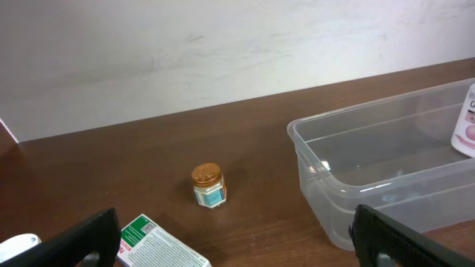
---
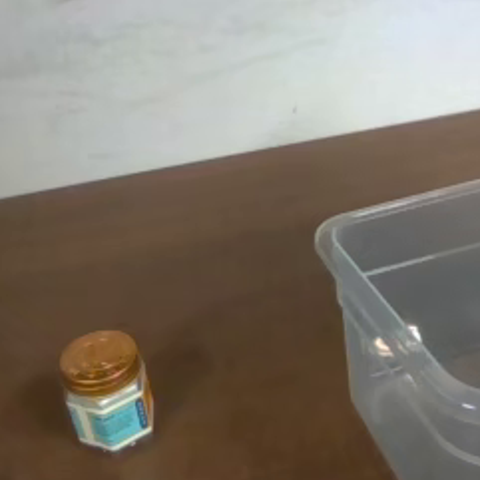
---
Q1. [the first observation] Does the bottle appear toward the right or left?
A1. right

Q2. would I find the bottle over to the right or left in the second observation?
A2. left

